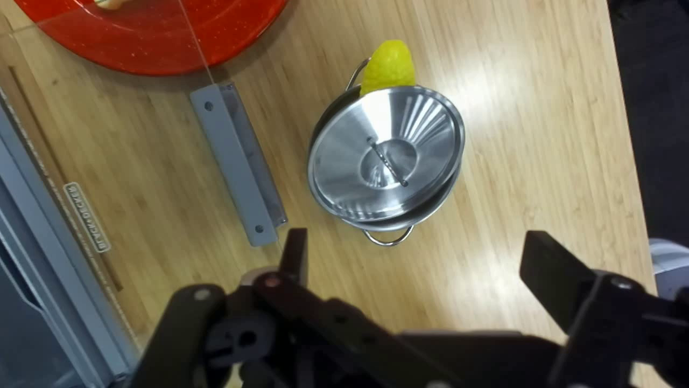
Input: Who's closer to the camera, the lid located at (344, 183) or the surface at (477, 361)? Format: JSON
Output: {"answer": "surface at (477, 361)"}
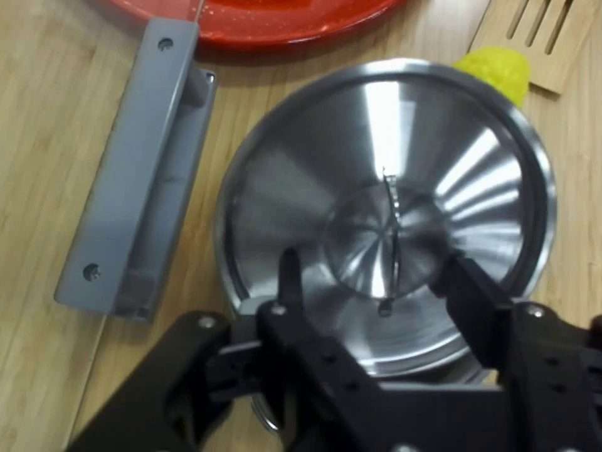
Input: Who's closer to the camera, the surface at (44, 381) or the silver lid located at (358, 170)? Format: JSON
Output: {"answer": "silver lid located at (358, 170)"}
